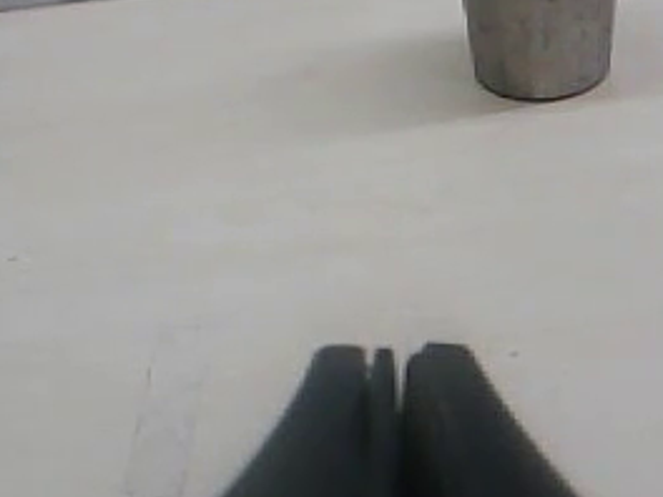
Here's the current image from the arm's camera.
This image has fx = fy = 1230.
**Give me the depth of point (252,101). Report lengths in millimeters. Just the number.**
569

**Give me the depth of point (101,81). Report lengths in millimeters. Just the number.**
606

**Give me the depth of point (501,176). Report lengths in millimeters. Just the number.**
489

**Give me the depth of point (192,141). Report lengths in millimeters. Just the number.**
547

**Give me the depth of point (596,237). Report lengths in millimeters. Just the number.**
448

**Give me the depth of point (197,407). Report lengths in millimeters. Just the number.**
406

